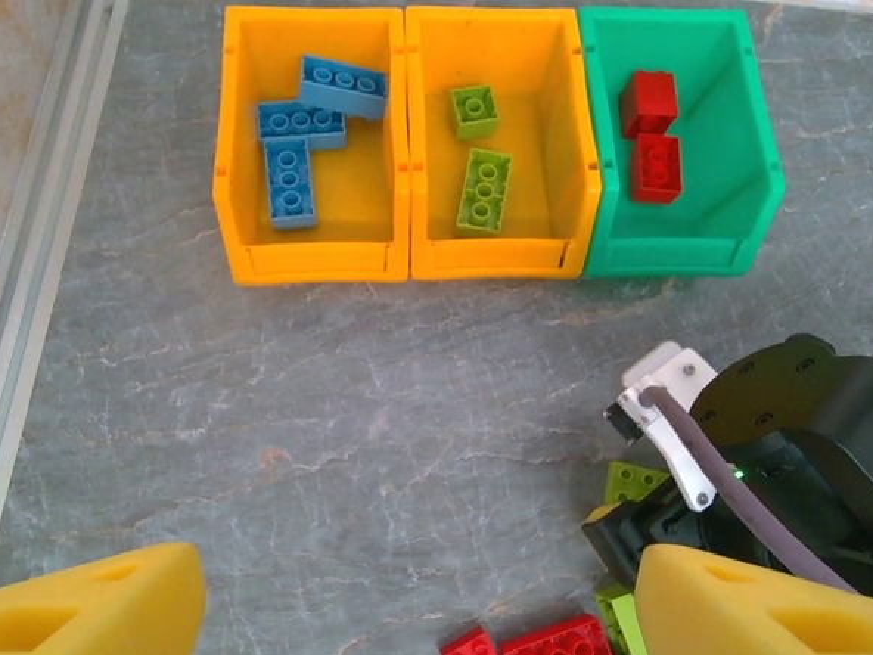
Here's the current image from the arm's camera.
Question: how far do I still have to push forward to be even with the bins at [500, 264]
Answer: 31.8 cm

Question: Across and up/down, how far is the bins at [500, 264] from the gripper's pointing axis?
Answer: 5.5 cm right; 4.6 cm down

